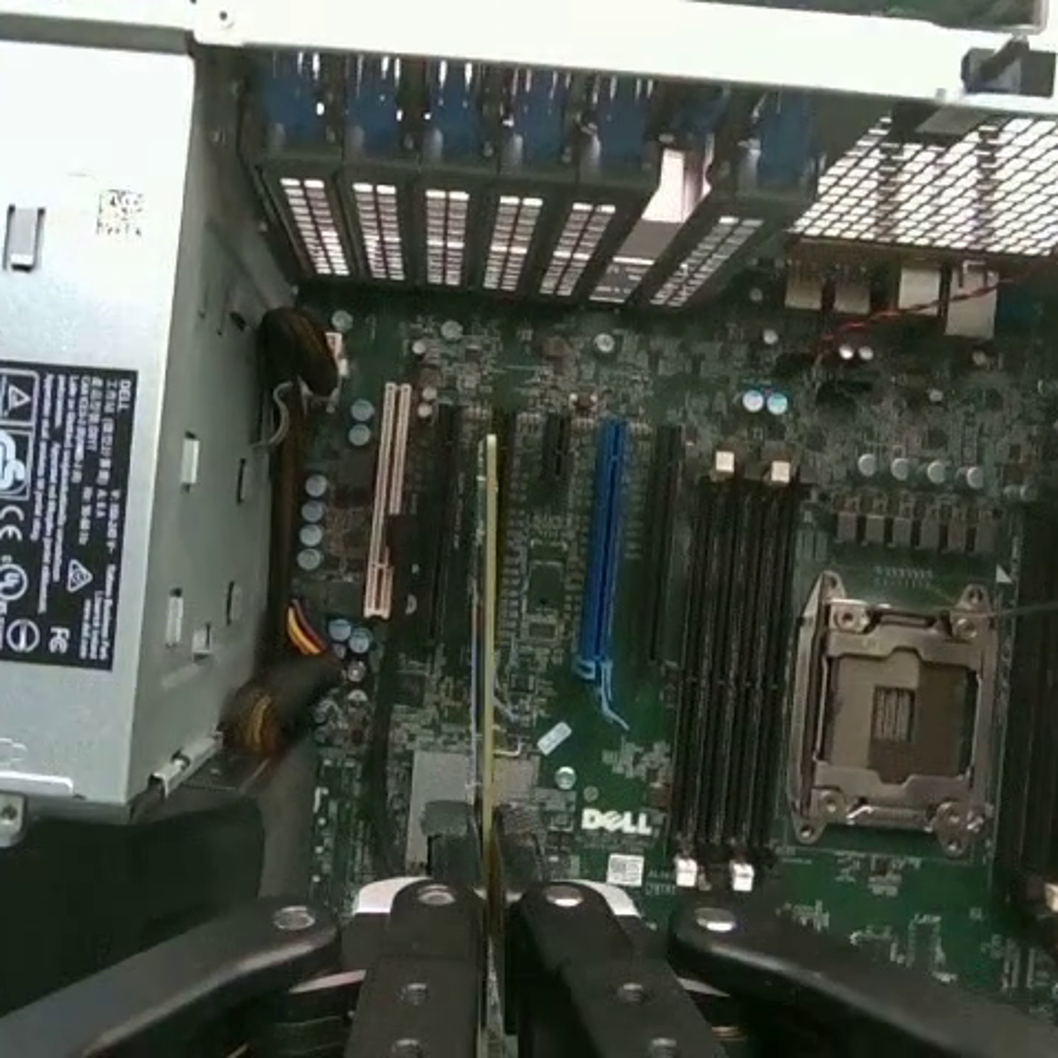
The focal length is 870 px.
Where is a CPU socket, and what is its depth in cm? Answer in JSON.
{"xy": [893, 684], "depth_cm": 32.4}
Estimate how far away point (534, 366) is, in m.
0.331
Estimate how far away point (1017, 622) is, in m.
0.327
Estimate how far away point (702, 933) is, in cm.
9.9
